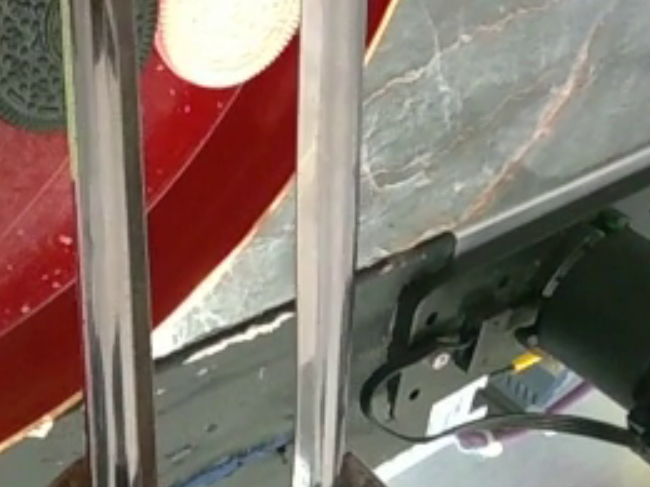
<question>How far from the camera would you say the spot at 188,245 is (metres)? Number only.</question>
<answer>0.253</answer>
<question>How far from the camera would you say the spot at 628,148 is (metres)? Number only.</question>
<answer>0.433</answer>
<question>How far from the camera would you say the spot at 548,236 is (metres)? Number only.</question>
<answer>0.402</answer>
